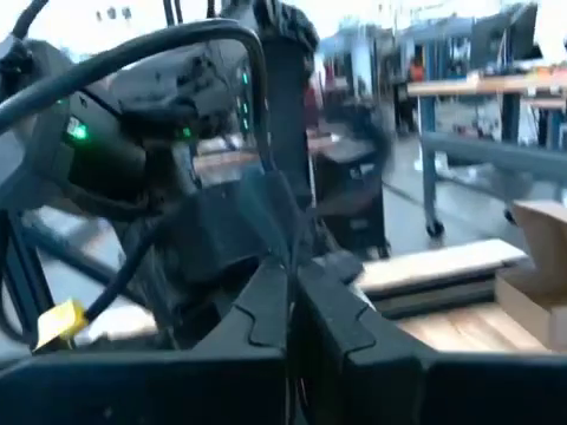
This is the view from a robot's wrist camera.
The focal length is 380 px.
The scene depth at the spot at (497, 69) is 1.894 m.
From where the picture was taken, the spot at (489, 58) is about 3.686 m away.
From the lens, the spot at (341, 377) is about 0.065 m away.
